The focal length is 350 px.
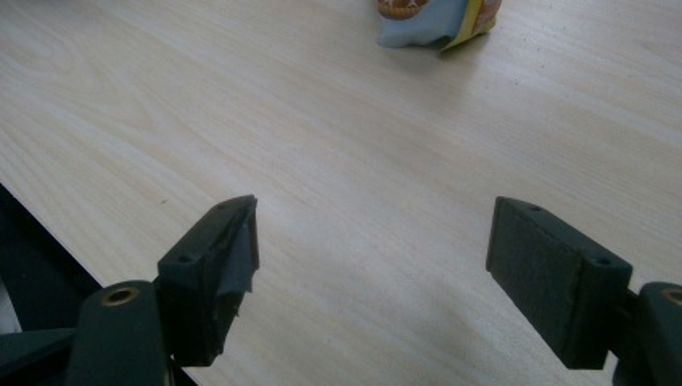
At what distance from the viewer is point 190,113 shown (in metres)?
0.180

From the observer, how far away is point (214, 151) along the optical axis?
0.166 meters

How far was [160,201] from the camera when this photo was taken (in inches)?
6.09

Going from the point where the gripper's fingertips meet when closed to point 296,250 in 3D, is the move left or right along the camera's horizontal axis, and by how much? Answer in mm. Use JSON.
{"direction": "left", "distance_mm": 26}

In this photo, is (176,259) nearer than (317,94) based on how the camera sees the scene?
Yes

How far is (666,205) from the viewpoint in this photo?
0.139 metres

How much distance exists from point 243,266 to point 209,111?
0.120 metres

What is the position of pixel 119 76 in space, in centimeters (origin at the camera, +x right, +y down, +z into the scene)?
(-12.6, -6.6, 19.8)

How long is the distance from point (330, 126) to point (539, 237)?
11.2cm

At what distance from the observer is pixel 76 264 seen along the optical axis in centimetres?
14.5

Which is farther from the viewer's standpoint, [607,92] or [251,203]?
[607,92]

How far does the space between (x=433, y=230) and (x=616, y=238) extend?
7.0 centimetres

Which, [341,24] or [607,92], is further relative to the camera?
[341,24]

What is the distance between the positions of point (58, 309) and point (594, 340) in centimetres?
17.4

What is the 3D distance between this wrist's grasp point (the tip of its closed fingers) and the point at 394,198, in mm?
38

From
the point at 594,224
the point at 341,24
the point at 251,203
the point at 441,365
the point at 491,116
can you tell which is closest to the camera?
the point at 251,203

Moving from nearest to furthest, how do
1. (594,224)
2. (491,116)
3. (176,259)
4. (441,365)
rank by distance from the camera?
1. (176,259)
2. (441,365)
3. (594,224)
4. (491,116)

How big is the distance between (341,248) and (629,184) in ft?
0.404

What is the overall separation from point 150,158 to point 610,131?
8.47 inches

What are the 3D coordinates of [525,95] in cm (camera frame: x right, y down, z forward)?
(9.1, -4.8, 17.2)

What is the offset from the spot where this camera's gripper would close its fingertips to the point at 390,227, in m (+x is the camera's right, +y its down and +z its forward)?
(0.011, 0.008, 0.029)

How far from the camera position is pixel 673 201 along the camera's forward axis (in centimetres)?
14.0

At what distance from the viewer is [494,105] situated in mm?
170

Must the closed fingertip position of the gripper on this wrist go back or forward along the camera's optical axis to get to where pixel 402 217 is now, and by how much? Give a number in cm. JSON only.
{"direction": "forward", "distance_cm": 3.1}

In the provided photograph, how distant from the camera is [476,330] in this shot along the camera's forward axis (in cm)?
12.0

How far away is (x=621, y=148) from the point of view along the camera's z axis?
154 millimetres

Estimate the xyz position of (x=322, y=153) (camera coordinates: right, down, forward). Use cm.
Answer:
(-0.8, -1.8, 16.2)
